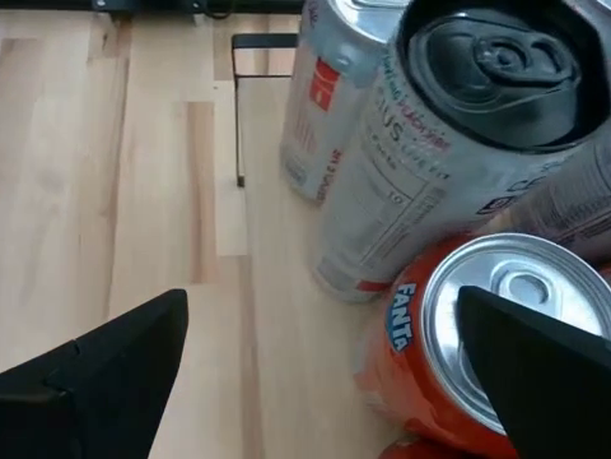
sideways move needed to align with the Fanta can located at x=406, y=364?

right by 0.022 meters

